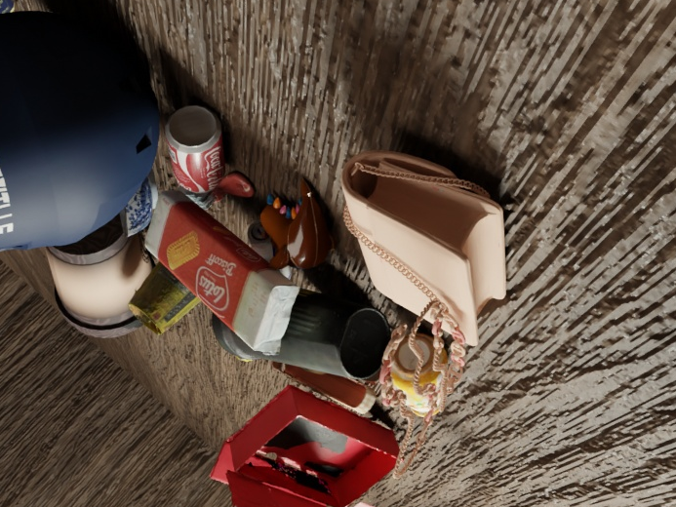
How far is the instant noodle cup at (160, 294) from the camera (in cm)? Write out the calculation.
Edges: (153, 267), (195, 307)
Physical span parallel to the image plane ≈ 8.6 cm
Span in the image = √((195 - 153)² + (307 - 267)²) = 58 px
Focal length ≈ 900 px
Depth = focal length · physical span / span in the image = 900 · 8.6 / 58 = 133.4 cm
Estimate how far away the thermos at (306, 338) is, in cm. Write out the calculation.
Edges: (211, 316), (385, 349)
Physical span parallel to the image plane ≈ 18.4 cm
Span in the image = √((385 - 211)² + (349 - 316)²) = 177 px
Depth = focal length · physical span / span in the image = 900 · 18.4 / 177 = 93.6 cm
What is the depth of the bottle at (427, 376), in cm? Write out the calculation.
Edges: (430, 336), (416, 415)
Physical span parallel to the image plane ≈ 8.2 cm
Span in the image = √((430 - 416)² + (415 - 336)²) = 80 px
Depth = focal length · physical span / span in the image = 900 · 8.2 / 80 = 92.2 cm
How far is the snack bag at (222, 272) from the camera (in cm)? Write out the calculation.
Edges: (152, 217), (287, 328)
Physical span parallel to the image plane ≈ 18.2 cm
Span in the image = √((287 - 152)² + (328 - 217)²) = 175 px
Depth = focal length · physical span / span in the image = 900 · 18.2 / 175 = 93.6 cm
